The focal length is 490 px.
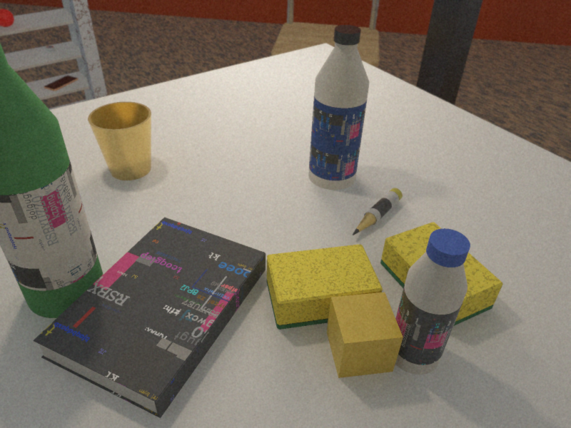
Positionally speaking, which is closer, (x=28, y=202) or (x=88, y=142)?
(x=28, y=202)

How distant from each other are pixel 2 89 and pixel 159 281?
0.219 metres

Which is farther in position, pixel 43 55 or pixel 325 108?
pixel 43 55

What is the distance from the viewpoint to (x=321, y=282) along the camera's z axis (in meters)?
0.470

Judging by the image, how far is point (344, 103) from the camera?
0.576 metres

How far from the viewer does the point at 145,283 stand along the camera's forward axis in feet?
1.579

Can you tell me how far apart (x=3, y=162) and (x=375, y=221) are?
394 millimetres

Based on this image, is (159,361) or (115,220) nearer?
(159,361)

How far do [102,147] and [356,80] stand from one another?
12.93 inches

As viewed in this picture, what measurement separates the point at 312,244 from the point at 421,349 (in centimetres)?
19.2

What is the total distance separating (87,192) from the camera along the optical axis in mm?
636

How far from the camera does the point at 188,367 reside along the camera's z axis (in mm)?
424

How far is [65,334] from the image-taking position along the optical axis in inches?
17.02

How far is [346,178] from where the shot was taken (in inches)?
25.53

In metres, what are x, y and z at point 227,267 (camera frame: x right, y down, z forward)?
(-0.060, 0.055, 0.501)

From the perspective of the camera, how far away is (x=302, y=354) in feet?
1.486

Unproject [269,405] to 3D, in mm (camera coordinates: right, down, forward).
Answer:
(-14, 162, 413)
